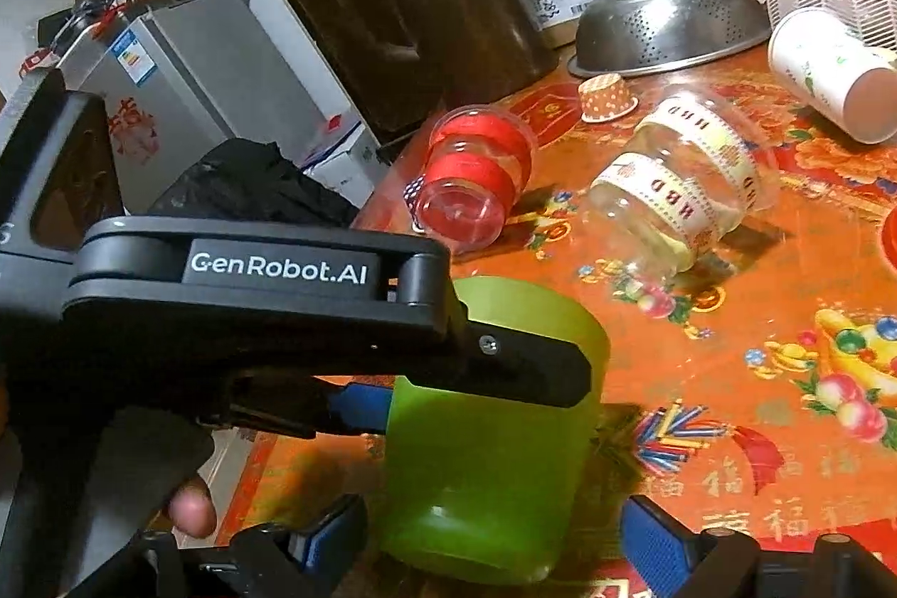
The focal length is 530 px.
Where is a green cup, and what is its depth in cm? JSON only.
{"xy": [484, 475], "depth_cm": 13.3}
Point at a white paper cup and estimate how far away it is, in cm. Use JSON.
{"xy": [819, 61], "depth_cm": 21.7}
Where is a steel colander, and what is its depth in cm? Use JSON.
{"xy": [681, 19], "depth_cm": 39.6}
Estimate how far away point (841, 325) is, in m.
0.176
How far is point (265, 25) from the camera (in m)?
1.442
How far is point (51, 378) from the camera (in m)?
0.095
